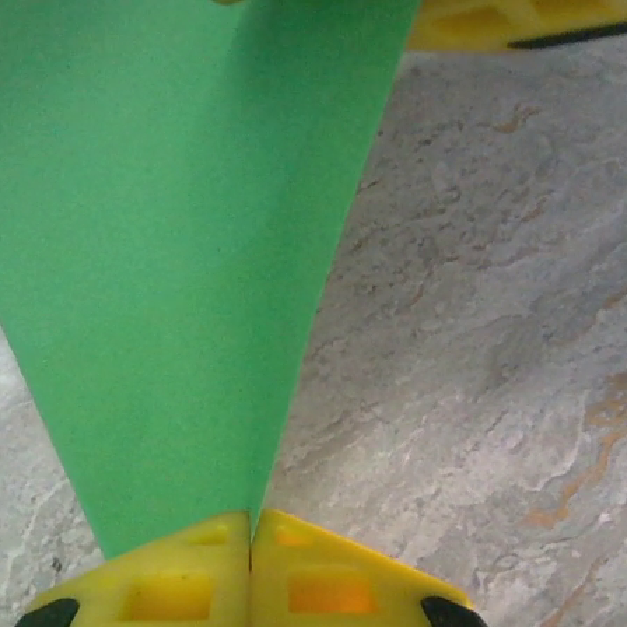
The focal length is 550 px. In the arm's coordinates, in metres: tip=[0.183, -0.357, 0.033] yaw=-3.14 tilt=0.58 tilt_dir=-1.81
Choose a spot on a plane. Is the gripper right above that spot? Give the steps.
Plane: pixel (149, 280)
Spot straight below the gripper: (233, 521)
Gap right in the picture: about -0.017 m
Gap up in the picture: about 0.047 m
Picture right, in the arm's axes = (cos(yaw), sin(yaw)) = (cos(-3.14), sin(-3.14)) = (-1.000, -0.002)
Picture up, in the arm's axes = (-sin(yaw), cos(yaw)) = (0.002, -1.000)
Move = gap right * picture right + gap up * picture up = -0.017 * (-1.000, -0.002) + 0.047 * (0.002, -1.000) = (0.017, -0.047) m
Goal = tip + move = (0.183, -0.357) + (0.017, -0.047) = (0.200, -0.404) m
Length of the move = sqrt(0.017^2 + (-0.047)^2) = 0.050 m
Lined up (within 0.02 m)? 0.050 >= 0.02, so no
